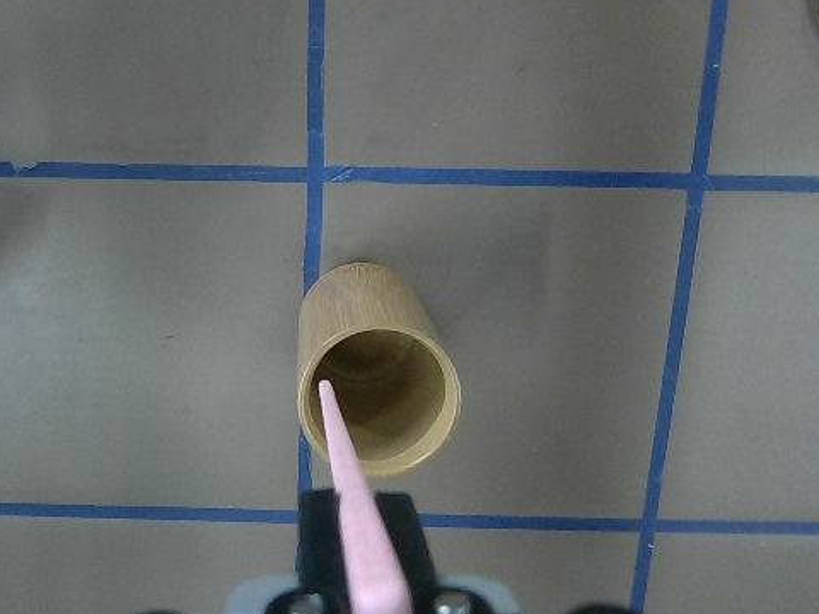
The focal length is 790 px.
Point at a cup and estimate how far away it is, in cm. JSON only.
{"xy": [398, 393], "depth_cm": 47.3}
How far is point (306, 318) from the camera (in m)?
0.468
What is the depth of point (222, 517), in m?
0.554
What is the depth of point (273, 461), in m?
0.543
